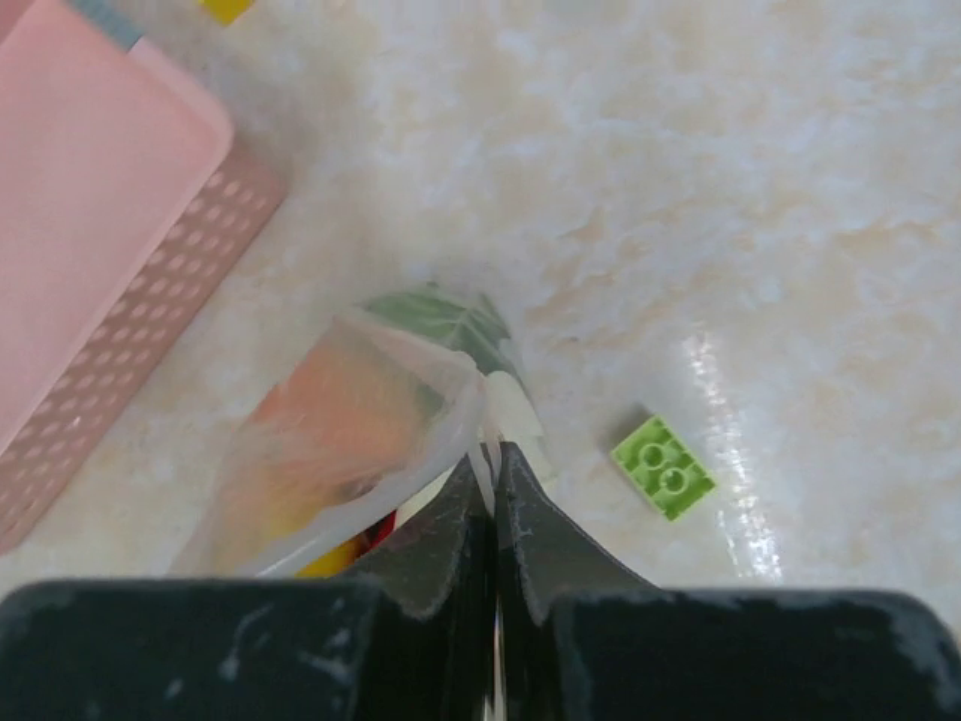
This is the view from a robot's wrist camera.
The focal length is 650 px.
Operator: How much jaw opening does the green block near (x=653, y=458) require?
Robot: 3.0 centimeters
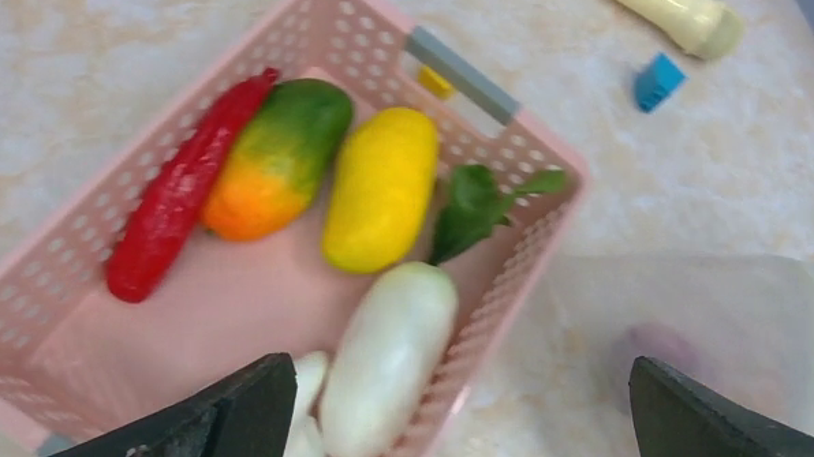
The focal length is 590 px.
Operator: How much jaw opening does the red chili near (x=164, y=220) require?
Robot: 2.6 centimeters
